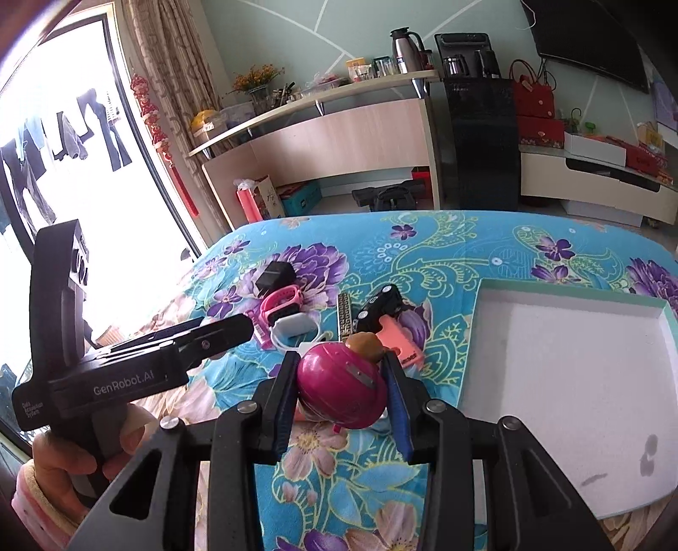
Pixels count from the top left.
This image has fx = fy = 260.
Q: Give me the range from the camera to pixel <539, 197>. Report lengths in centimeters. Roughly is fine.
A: approximately 106 centimeters
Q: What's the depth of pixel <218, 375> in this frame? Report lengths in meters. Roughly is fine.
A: approximately 0.28 meters
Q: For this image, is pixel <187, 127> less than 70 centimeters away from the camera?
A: no
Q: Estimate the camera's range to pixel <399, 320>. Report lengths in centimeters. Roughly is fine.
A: approximately 29 centimeters
